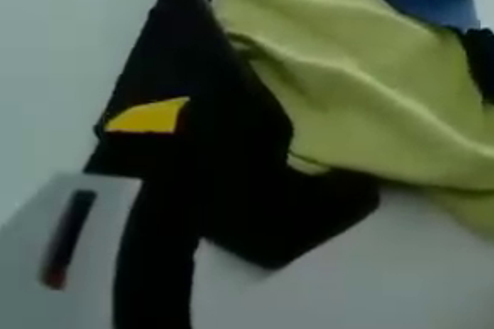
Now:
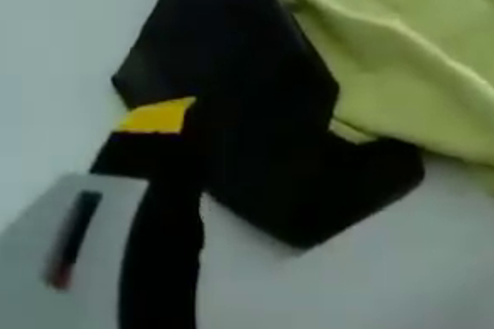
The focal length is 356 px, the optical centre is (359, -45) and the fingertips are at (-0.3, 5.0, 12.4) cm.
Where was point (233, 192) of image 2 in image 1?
[204, 219]
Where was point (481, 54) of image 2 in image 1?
[429, 89]
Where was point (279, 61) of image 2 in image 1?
[237, 103]
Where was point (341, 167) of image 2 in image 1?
[300, 195]
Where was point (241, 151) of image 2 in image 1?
[210, 184]
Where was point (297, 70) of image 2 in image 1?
[255, 110]
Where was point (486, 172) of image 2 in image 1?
[445, 196]
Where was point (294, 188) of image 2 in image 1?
[259, 215]
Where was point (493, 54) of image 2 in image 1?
[441, 89]
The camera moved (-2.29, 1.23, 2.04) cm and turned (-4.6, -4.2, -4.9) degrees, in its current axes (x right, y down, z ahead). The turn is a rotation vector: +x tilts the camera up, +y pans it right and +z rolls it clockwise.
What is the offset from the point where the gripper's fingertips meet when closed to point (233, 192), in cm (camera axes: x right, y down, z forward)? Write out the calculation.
Match in image 1: (204, 219)
Lens distortion: too large to triangulate
Depth ≈ 13.2 cm
Right of the camera ≈ -6.0 cm
Down from the camera ≈ 11.2 cm
From the fingertips = (right, down, depth) − fingertips = (-6.0, 11.2, 13.2) − (-0.3, 5.0, 12.4) = (-5.7, 6.2, 0.8) cm
Between the fingers? no
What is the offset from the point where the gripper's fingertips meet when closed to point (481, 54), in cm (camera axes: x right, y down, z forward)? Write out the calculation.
Match in image 1: (429, 89)
Lens distortion: too large to triangulate
Depth ≈ 25.8 cm
Right of the camera ≈ 9.5 cm
Down from the camera ≈ 7.8 cm
From the fingertips = (right, down, depth) − fingertips = (9.5, 7.8, 25.8) − (-0.3, 5.0, 12.4) = (9.8, 2.8, 13.4) cm
Between the fingers? no
